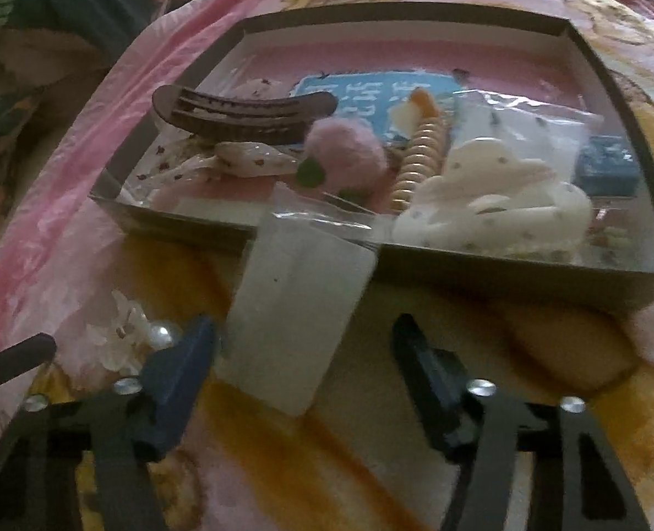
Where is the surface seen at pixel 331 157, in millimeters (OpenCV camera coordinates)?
(2, -47, 143)

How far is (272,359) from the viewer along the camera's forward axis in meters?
0.116

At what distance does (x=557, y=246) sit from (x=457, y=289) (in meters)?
0.043

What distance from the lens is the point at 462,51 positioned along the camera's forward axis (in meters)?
0.209

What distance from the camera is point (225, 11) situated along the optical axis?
374mm

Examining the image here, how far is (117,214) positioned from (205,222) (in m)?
0.080

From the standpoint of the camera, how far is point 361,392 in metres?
0.123

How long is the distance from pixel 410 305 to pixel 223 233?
82mm

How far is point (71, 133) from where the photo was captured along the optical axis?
297 mm

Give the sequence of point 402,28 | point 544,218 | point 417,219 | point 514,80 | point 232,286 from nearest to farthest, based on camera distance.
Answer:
point 544,218 → point 417,219 → point 232,286 → point 514,80 → point 402,28

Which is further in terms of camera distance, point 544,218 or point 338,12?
point 338,12

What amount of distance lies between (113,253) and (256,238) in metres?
0.139

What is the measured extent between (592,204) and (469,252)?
0.052 metres

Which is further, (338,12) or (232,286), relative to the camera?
(338,12)

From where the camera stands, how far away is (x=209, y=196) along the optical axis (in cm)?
18.0

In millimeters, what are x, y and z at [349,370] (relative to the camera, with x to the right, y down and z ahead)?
(9, 41, 127)

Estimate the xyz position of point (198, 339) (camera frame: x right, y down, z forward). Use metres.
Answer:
(-0.040, 0.024, 0.099)

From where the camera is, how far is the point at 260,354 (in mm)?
116

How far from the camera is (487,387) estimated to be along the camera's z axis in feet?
0.254

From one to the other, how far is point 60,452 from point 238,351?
0.073m

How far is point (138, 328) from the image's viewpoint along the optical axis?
12.6cm

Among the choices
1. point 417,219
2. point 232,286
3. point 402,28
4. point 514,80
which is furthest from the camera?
point 402,28

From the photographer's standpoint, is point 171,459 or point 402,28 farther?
point 402,28
